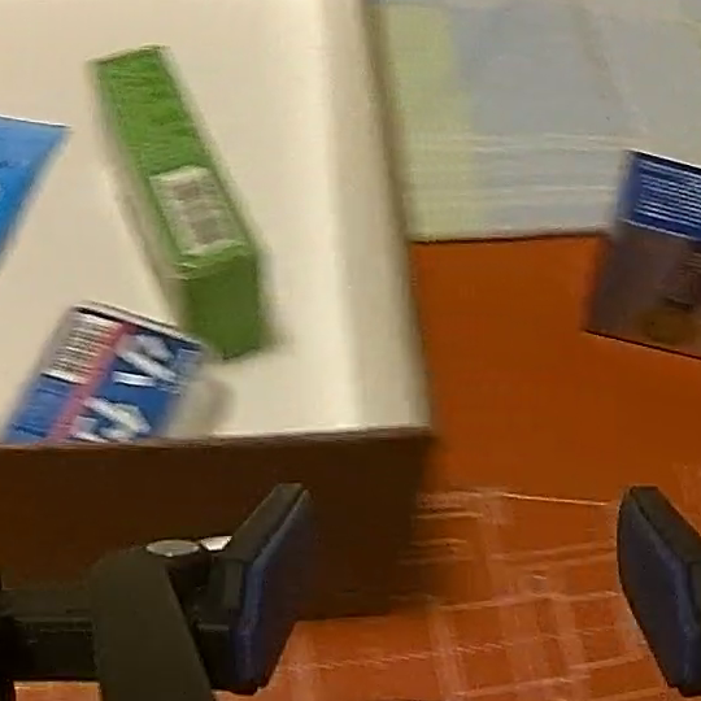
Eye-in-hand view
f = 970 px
With an aperture of 1.9 cm, is the gripper too narrow for the green carton at (188, 200)? Yes
Horizontally speaking, does the green carton at (188, 200) need to move left or right to be in the middle of the image? right
